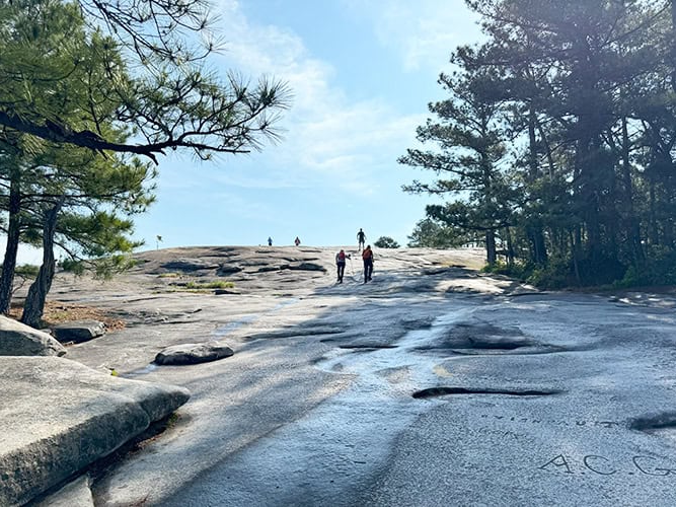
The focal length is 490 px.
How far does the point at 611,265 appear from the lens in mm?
18465

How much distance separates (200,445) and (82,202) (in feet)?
31.7

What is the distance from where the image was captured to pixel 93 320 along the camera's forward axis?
10988 mm

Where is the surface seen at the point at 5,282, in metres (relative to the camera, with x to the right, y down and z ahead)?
(-8.28, 0.72, 11.87)

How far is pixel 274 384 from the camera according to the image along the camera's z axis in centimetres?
538

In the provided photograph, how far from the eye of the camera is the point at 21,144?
243 inches

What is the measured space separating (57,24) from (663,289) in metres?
18.0

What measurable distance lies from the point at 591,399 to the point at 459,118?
960 inches

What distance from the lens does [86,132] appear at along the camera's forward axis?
5284 millimetres

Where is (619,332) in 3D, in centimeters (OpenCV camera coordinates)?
(428, 119, 749)

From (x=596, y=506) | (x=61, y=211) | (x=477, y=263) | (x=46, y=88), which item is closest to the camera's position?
(x=596, y=506)

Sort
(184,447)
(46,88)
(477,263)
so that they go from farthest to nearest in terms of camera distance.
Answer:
(477,263), (46,88), (184,447)

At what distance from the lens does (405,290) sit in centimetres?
1873

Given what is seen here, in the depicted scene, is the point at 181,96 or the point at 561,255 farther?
the point at 561,255

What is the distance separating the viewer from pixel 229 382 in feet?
18.2

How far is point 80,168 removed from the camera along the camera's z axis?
975cm

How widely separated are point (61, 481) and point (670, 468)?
12.5ft

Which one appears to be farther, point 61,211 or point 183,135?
point 61,211

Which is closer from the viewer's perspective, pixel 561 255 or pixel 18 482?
pixel 18 482

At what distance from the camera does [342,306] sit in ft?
43.6

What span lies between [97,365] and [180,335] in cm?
271

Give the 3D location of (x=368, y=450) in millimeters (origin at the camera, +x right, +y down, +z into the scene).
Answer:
(215, 1405, 3466)

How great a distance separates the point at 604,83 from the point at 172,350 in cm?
1858
